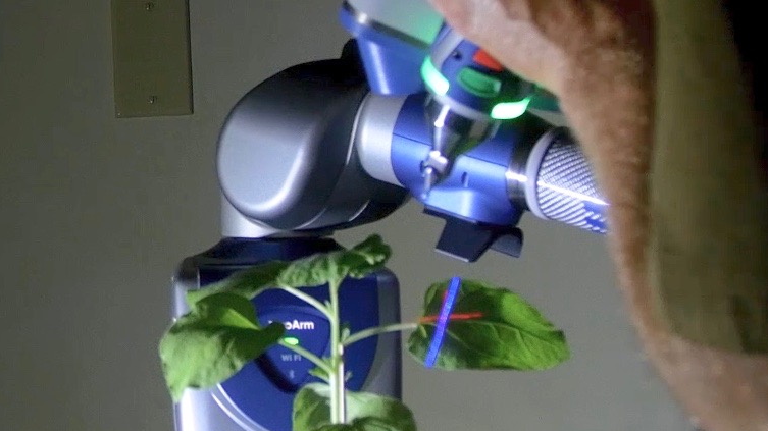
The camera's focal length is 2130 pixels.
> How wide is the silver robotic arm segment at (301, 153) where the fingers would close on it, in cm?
11.7 cm
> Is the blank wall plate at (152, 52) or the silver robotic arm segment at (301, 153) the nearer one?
The silver robotic arm segment
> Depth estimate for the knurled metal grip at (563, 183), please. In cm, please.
112.6 cm
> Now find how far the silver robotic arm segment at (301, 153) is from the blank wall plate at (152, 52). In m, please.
0.775 m
